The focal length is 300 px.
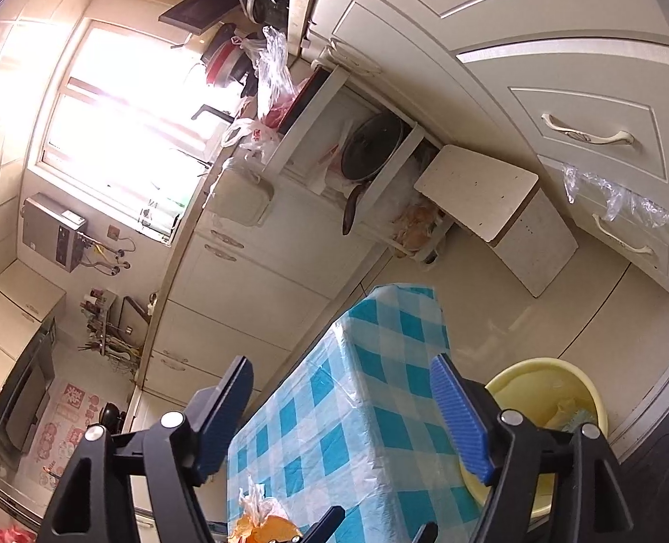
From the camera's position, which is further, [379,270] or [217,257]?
[379,270]

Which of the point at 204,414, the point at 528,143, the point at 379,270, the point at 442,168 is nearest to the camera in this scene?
the point at 204,414

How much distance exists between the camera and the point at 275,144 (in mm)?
775

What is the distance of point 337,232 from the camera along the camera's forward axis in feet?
3.716

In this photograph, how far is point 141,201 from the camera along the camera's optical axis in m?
1.495

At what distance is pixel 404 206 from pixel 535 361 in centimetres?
67.8

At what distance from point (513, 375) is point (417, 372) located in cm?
16.7

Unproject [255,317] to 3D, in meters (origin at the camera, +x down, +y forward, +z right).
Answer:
(0.202, 1.272, -0.356)

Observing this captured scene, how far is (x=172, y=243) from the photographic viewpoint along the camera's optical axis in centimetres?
158.1

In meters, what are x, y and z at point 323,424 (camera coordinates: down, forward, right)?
(0.206, 0.358, -0.016)

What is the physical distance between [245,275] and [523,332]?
100.3 cm

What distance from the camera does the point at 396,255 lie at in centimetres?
111.2

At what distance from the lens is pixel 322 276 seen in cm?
121.8

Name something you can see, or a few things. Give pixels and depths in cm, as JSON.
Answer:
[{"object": "table", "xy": [366, 396], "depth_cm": 33.2}, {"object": "bin", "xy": [548, 386], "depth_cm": 33.4}]

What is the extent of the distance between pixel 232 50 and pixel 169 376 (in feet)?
5.287

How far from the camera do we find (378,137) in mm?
825

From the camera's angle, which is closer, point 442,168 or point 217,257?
point 442,168

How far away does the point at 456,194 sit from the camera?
601 millimetres
